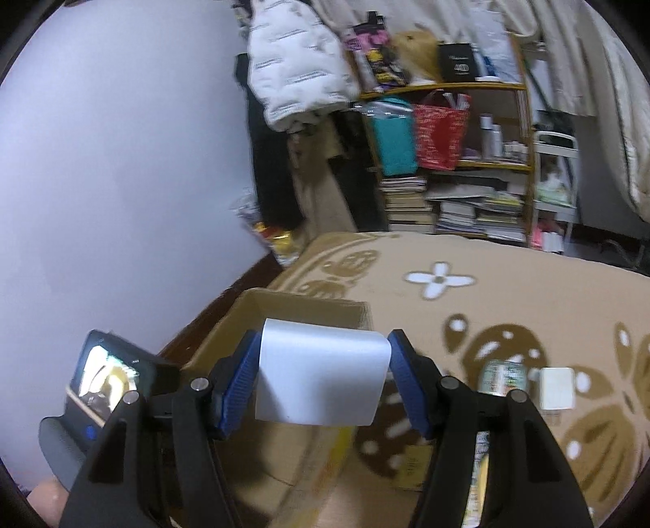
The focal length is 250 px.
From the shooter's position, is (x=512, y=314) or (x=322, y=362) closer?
(x=322, y=362)

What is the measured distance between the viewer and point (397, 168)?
3.083 feet

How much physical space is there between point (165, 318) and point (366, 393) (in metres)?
1.152

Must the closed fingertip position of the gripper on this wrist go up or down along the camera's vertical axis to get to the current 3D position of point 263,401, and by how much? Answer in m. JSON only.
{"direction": "down", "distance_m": 0.026}

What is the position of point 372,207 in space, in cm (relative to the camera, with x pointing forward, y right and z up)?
(117.5, 22.9, 30.1)

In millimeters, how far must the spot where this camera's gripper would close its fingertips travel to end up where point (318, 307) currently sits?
117

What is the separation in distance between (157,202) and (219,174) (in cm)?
32.9

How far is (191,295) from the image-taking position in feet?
3.496

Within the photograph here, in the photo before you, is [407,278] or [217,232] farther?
[217,232]

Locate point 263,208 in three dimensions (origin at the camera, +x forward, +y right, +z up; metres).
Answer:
(1.062, -0.273, 0.267)

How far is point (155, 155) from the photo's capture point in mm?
802

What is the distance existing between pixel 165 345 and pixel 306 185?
0.997 m

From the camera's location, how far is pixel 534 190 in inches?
27.23

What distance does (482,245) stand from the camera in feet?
1.341

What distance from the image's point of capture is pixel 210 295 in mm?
1151

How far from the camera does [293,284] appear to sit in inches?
19.40

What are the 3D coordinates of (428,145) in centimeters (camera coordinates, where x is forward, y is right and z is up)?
(79.2, 38.3, 46.0)

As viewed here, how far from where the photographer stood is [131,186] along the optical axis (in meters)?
0.752

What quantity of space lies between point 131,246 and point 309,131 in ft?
2.915

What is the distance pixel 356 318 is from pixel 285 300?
0.265ft

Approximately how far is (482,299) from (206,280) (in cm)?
114.0

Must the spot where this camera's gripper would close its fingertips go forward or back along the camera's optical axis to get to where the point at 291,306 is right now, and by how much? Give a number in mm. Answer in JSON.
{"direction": "forward", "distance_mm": 135}

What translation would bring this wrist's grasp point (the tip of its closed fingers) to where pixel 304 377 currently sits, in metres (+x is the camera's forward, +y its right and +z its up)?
(-0.024, -0.010, -0.012)

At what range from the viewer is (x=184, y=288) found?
1.032m

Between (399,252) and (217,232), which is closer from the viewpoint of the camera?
(399,252)

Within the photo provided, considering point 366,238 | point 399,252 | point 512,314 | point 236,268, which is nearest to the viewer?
point 512,314

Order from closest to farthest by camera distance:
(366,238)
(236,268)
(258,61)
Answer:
(366,238) < (258,61) < (236,268)
